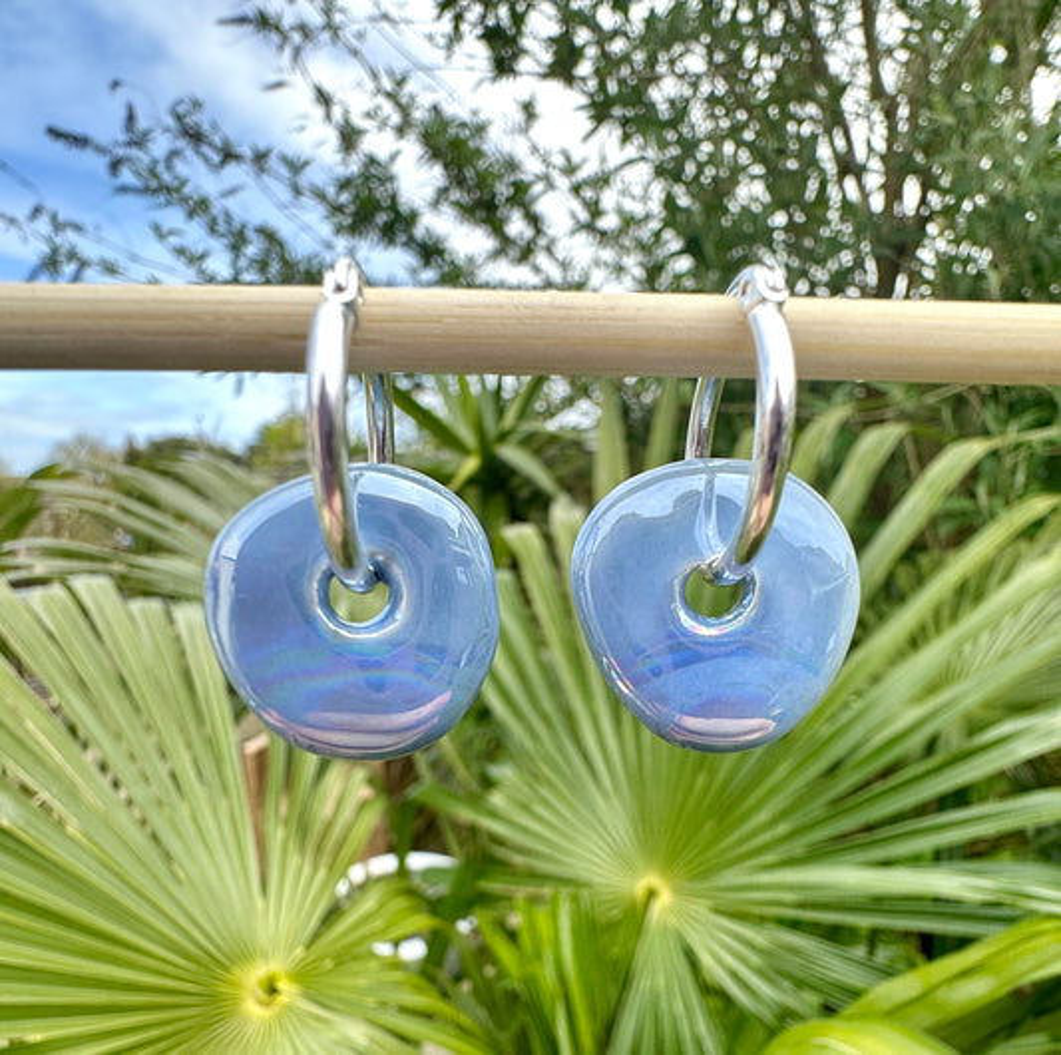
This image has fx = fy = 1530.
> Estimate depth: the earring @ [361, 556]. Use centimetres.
9.8 cm
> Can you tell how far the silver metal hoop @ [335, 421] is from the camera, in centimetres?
9.5 cm
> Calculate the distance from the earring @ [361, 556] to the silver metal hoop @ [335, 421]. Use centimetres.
0.9 cm
